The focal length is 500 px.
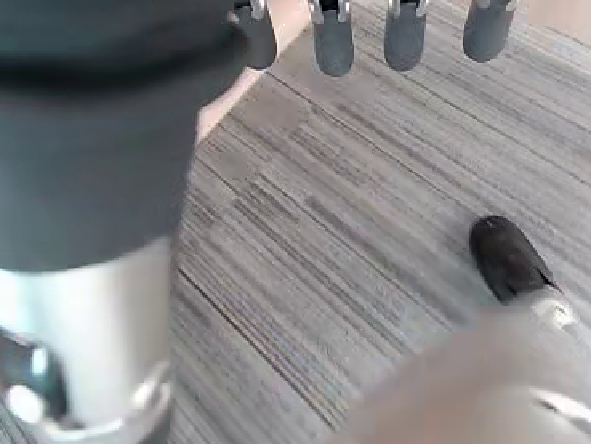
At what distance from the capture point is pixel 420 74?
2.207ft

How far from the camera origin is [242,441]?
0.571m

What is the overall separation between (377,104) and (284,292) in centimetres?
27.8

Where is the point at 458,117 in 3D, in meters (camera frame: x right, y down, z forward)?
(0.208, -0.133, 0.638)

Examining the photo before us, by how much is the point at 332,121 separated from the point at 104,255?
0.635m

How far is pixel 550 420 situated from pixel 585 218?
0.447 meters

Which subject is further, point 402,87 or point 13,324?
point 402,87

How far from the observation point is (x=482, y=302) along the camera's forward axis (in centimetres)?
55.6

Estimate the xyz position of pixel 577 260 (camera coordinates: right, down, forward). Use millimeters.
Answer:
(308, 42, 554)

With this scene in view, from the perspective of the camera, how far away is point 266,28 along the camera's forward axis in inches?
6.83

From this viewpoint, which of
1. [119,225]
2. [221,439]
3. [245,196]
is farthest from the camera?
[245,196]

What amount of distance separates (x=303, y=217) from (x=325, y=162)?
0.262 ft

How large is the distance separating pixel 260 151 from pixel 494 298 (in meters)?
0.345

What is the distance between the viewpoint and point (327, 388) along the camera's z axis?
0.559m

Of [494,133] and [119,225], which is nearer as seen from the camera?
[119,225]

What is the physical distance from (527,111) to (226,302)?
44.0cm

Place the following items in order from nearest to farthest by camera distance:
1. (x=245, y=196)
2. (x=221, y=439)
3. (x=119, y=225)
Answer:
(x=119, y=225)
(x=221, y=439)
(x=245, y=196)

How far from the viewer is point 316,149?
66.6cm

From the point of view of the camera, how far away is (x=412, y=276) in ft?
1.909

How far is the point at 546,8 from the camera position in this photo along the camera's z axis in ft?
2.045

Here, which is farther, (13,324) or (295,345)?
(295,345)

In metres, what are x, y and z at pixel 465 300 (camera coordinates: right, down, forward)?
(0.187, 0.086, 0.561)

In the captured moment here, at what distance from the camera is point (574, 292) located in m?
0.543
